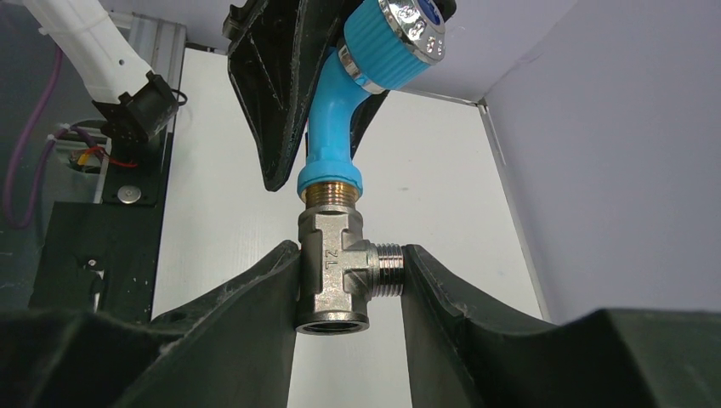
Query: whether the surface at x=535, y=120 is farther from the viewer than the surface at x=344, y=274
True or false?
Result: True.
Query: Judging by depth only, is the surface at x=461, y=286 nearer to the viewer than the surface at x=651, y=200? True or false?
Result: True.
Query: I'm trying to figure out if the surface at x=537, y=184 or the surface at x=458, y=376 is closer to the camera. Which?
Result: surface at x=458, y=376
